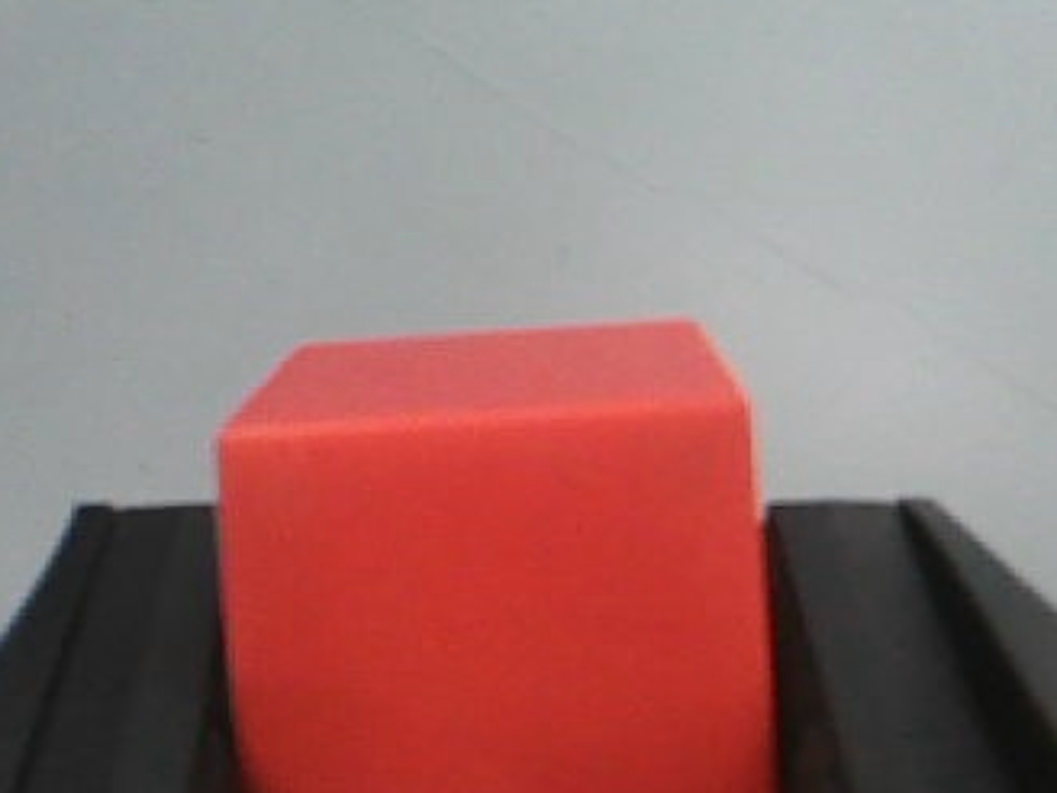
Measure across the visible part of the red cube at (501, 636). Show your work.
Actual span: about 3.7 cm
Edge pixels: (225, 654), (769, 620)
Span in the image = sqrt((769 - 225)^2 + (654 - 620)^2) = 545 px
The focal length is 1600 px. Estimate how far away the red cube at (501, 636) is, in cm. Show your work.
Depth = focal length * actual span / span in the image = 1600 * 3.7 / 545 = 10.9 cm
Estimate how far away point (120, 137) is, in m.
1.448
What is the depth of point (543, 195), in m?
1.433
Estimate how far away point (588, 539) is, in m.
0.107
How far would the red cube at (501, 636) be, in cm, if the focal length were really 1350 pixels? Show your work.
Depth = focal length * actual span / span in the image = 1350 * 3.7 / 545 = 9.2 cm
